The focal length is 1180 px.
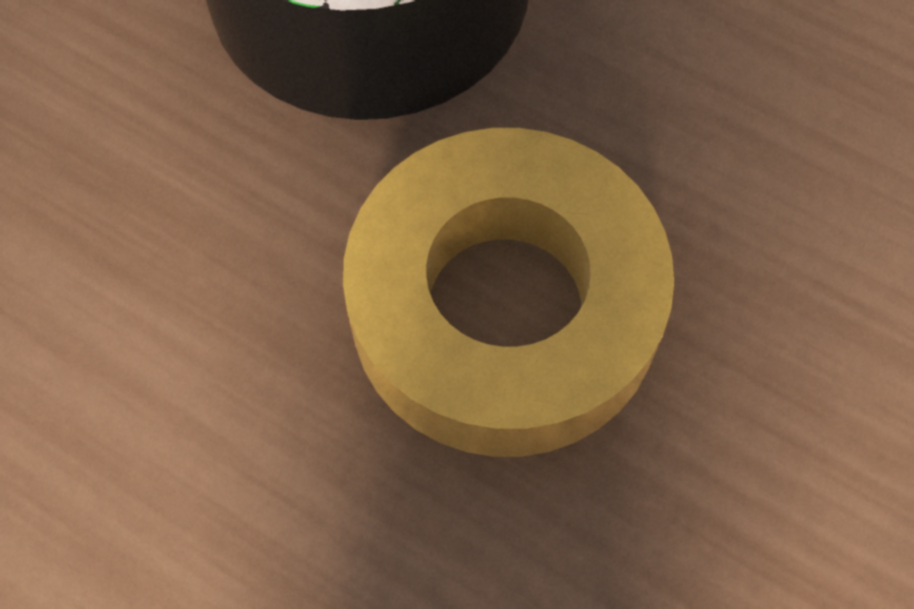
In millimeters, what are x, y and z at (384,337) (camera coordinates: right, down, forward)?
(-14, 6, 224)

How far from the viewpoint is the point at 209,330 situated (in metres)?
0.24

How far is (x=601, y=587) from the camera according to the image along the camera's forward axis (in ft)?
0.73

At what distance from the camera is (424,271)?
9.02 inches

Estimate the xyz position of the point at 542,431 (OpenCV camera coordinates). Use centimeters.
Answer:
(1.6, 2.4, 22.0)

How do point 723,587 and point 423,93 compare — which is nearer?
point 723,587

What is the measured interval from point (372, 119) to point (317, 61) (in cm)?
2.4

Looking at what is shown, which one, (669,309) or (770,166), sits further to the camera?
(770,166)

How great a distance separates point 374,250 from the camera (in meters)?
0.23

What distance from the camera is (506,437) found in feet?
0.73

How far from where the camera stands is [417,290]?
0.747 feet

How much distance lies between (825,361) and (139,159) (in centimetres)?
15.3

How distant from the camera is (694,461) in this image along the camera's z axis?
0.767 ft

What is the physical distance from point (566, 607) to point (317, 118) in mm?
119

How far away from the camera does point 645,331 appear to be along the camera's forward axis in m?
0.22

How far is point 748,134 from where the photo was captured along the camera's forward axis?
263 mm

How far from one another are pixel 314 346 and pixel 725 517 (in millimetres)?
89

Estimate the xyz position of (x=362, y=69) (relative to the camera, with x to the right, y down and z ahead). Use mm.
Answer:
(-20, -49, 247)

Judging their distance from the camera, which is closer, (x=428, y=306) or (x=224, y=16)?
(x=428, y=306)

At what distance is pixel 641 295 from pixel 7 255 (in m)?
0.13

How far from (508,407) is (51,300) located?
10.1cm
